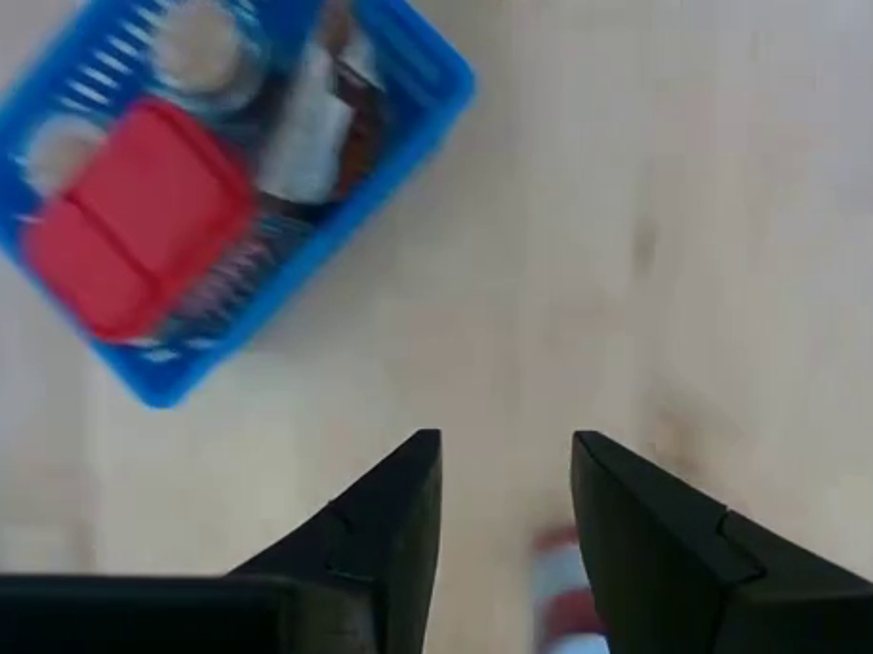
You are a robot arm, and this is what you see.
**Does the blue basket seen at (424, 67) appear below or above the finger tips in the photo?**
above

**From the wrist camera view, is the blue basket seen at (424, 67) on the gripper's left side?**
yes

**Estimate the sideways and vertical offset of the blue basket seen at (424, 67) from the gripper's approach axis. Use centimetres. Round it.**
2 cm left and 7 cm up

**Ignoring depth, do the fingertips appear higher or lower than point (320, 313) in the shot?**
lower

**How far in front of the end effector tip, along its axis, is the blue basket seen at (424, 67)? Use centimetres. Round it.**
12 cm

